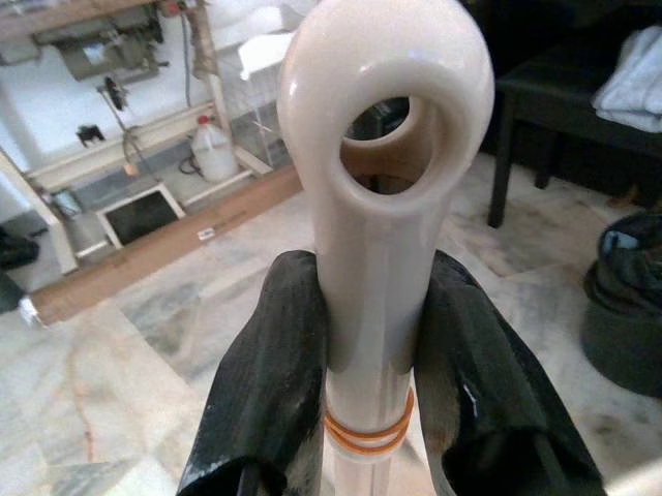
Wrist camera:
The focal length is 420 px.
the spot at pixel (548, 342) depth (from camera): 94.5cm
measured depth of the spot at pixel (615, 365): 84.0cm
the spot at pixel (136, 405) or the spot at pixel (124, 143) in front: the spot at pixel (136, 405)
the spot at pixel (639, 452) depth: 80.1cm
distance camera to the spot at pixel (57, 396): 101.3cm
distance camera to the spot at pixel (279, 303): 7.2cm
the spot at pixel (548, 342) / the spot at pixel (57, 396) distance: 116.3cm
